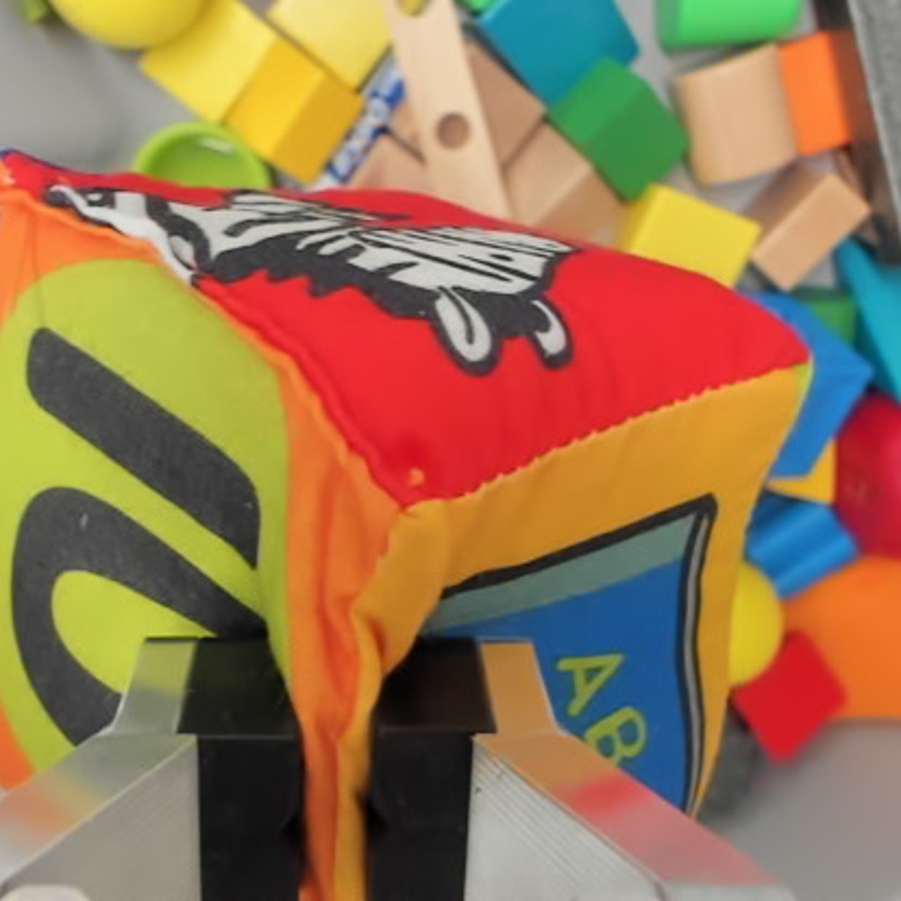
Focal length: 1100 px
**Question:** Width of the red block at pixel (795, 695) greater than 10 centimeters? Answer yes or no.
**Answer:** no

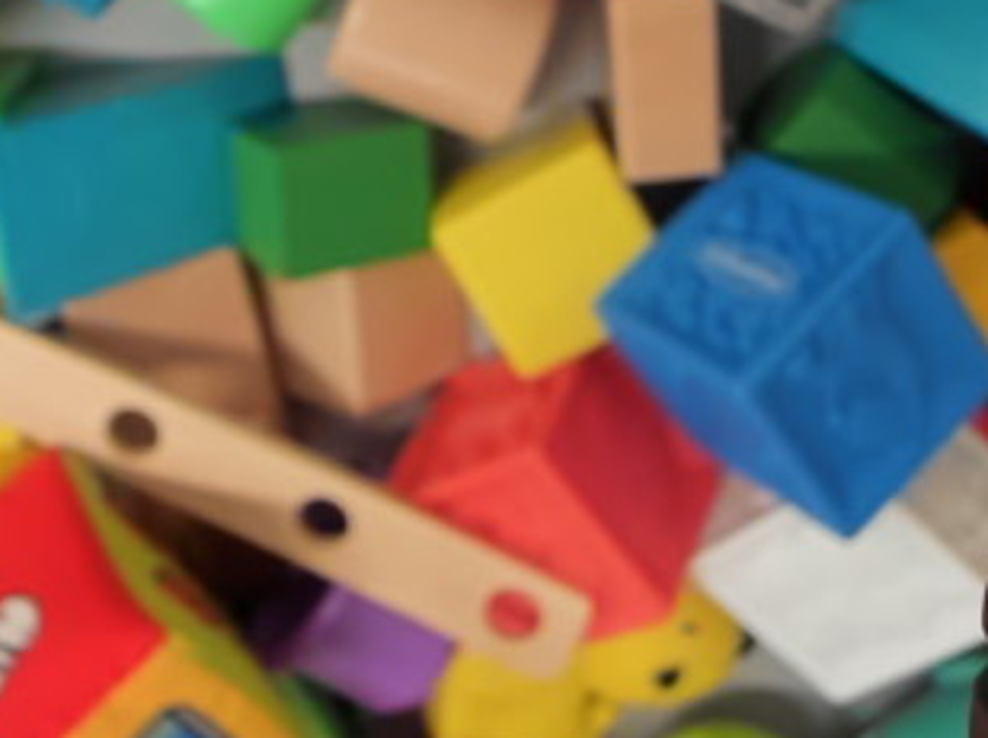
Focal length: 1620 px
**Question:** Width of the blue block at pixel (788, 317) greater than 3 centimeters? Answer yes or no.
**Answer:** yes

